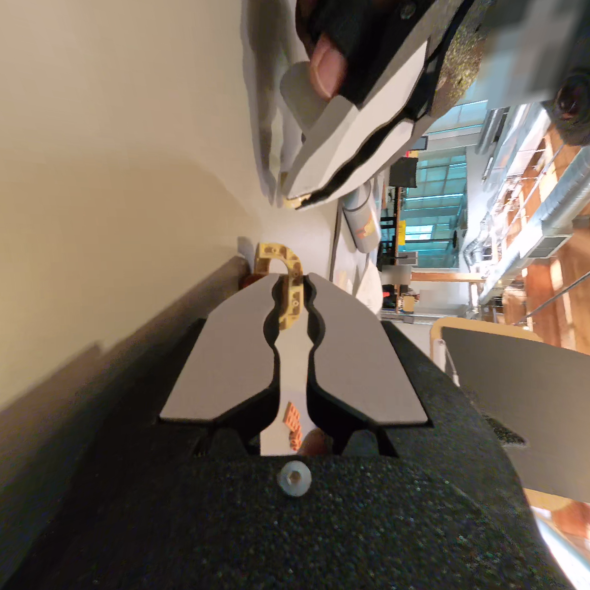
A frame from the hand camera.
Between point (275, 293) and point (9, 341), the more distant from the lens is point (275, 293).
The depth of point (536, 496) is 47cm.
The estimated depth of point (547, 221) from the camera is 350cm.
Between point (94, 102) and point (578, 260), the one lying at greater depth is point (578, 260).
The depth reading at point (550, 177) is 441cm.
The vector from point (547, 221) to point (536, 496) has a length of 439cm.
